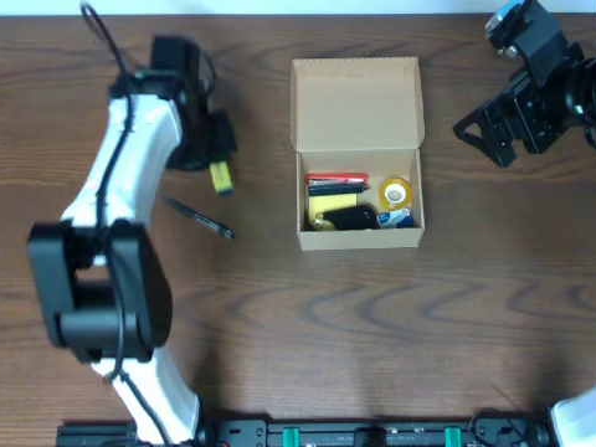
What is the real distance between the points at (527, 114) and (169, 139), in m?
0.36
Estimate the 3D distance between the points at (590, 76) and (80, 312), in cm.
48.1
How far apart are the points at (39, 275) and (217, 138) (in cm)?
36.5
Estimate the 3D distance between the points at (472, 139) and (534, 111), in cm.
7.6
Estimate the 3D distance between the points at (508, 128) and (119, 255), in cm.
36.4
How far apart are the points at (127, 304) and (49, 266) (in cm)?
6.9
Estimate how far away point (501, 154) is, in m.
0.54
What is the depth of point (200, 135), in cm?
72.8
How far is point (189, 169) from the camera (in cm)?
80.3
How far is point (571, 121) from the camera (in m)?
0.51
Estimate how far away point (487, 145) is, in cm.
57.0
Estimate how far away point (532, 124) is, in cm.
52.5
